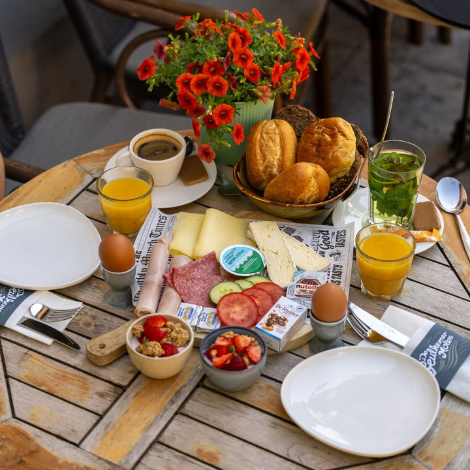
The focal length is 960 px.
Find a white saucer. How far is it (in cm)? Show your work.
Location: (361, 215)
Edges: (335, 207), (440, 233)
Size in the image = sqrt((440 - 335)**2 + (233 - 207)**2) = 108 px
Real size ~ 16.9 cm
Depth = focal length * real size / size in the image = 960 * 16.9 / 108 = 150.2 cm
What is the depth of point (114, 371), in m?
1.272
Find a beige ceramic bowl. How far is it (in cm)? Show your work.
Location: (297, 209)
Edges: (244, 194), (351, 192)
Size in the image = sqrt((351 - 244)**2 + (194 - 192)**2) = 107 px
Real size ~ 16.1 cm
Depth = focal length * real size / size in the image = 960 * 16.1 / 107 = 144.4 cm
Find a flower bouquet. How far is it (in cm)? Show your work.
Location: (226, 71)
Edges: (150, 91), (312, 45)
Size in the image = sqrt((312 - 150)**2 + (91 - 45)**2) = 168 px
Real size ~ 25.4 cm
Depth = focal length * real size / size in the image = 960 * 25.4 / 168 = 145.1 cm
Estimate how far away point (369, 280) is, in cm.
134.7
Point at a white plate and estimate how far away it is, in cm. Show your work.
Location: (363, 399)
Edges: (281, 390), (437, 407)
Size in the image = sqrt((437 - 281)**2 + (407 - 390)**2) = 157 px
Real size ~ 20.0 cm
Depth = focal length * real size / size in the image = 960 * 20.0 / 157 = 122.3 cm
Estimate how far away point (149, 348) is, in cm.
122.2
